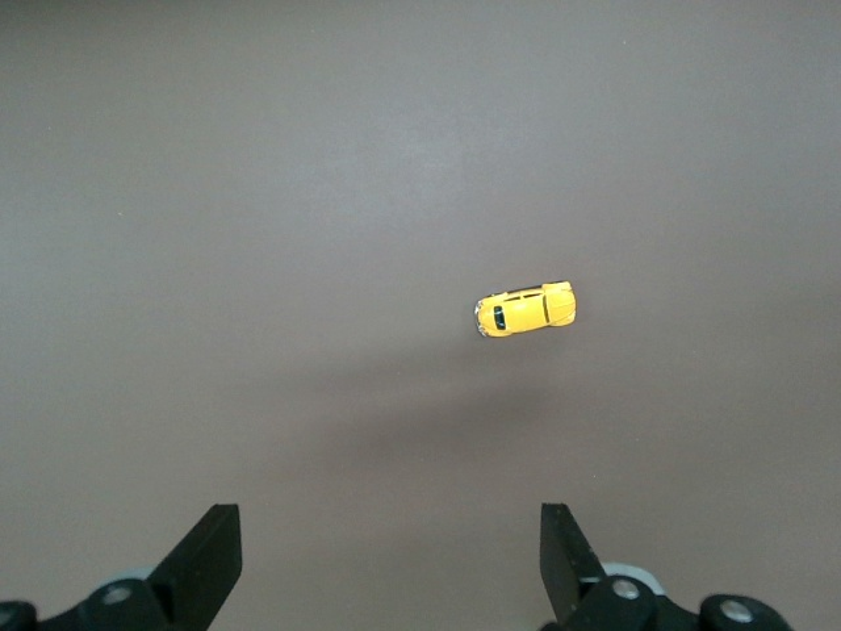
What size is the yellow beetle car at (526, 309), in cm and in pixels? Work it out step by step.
Real size ≈ 10.6 cm
Edge pixels: (476, 318), (574, 301)
Apparent size = √((574 - 476)² + (318 - 301)²) = 99 px
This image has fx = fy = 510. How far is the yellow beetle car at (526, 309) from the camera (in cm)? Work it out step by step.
Depth = focal length · real size / apparent size = 510 · 10.6 / 99 = 54.6 cm
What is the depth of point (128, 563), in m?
0.62
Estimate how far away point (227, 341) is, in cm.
57.5
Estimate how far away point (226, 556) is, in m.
0.14
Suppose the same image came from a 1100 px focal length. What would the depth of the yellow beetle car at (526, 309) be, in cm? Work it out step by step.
Depth = focal length · real size / apparent size = 1100 · 10.6 / 99 = 117.8 cm
